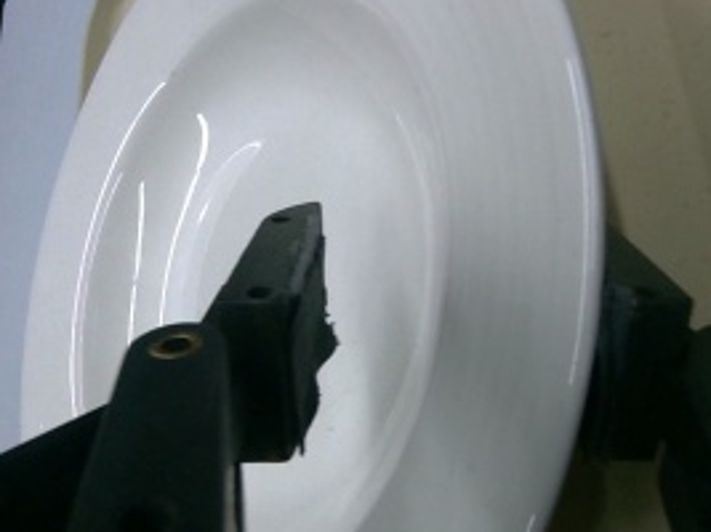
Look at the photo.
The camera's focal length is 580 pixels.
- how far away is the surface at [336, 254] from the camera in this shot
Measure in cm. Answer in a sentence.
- The camera sees the surface at [336, 254] at a depth of 16.0cm.
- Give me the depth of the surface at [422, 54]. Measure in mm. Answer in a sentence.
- Along the camera's viewing axis, the surface at [422, 54] is 107mm out.
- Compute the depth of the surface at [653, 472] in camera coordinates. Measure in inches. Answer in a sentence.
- In camera coordinates, the surface at [653, 472] has a depth of 3.7in.
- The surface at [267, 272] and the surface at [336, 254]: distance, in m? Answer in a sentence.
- As the crow flies, the surface at [267, 272] to the surface at [336, 254] is 0.072m.
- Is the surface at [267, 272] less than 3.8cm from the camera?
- No
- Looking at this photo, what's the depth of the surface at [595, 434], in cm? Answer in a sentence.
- In this image, the depth of the surface at [595, 434] is roughly 7.8cm.
